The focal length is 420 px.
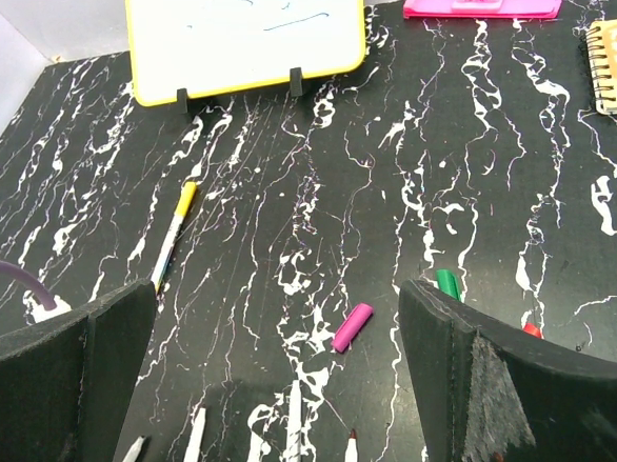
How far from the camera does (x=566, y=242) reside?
310mm

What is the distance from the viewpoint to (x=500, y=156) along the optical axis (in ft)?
1.192

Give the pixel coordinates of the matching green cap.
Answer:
[448, 284]

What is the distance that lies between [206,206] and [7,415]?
382 mm

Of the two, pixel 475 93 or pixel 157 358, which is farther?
pixel 475 93

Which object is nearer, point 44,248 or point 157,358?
point 157,358

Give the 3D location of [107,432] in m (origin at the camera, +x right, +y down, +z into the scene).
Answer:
(-0.053, 0.053, 0.106)

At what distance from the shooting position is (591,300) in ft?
0.938

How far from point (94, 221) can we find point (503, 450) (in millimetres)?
506

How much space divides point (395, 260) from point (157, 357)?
228 mm

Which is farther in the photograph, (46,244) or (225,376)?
(46,244)

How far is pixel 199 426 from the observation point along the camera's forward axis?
319 millimetres

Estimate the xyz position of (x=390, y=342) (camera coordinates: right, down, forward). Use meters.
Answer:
(0.062, 0.084, 0.313)

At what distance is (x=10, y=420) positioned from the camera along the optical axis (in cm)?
6.9

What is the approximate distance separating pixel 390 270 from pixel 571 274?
12.9cm

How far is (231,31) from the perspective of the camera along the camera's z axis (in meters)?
0.481

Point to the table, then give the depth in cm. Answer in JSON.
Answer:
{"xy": [277, 195], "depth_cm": 41.9}

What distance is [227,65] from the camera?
484 mm

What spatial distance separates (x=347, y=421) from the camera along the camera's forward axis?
0.294 meters
